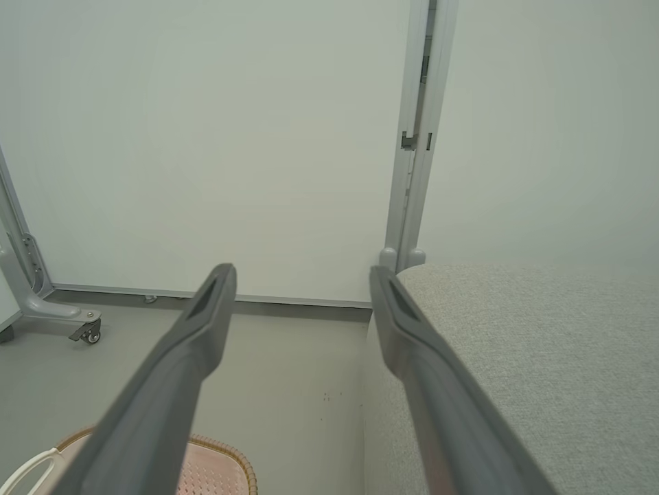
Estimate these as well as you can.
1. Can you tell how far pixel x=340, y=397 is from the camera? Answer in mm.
Estimated at 702mm.
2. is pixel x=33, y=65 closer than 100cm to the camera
yes
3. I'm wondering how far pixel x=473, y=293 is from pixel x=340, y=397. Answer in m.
The distance is about 0.398m.
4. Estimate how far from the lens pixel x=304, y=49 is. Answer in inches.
25.4in.
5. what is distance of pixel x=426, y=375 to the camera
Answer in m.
Depth: 0.076m.
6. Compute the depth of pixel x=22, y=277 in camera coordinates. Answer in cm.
I'd say 73.0cm.
